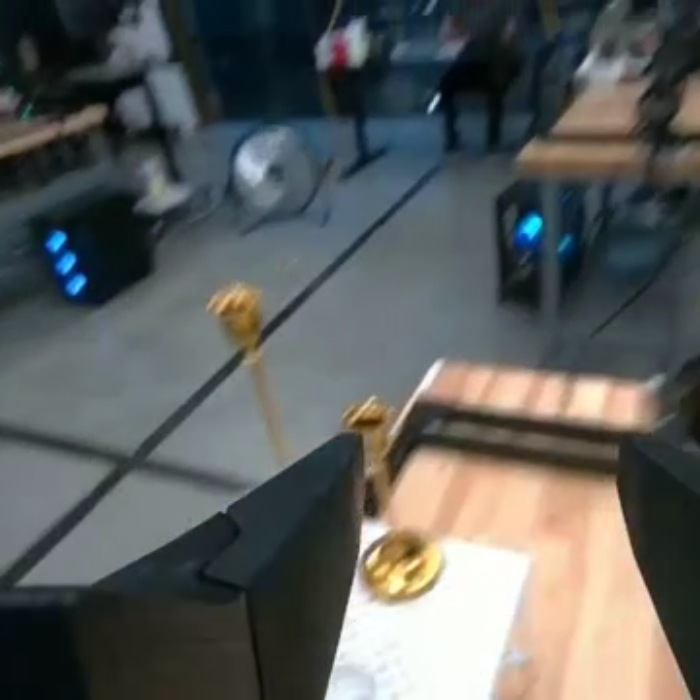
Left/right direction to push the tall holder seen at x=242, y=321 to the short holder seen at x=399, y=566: right.
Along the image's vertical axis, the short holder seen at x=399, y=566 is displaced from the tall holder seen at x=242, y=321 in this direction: down.
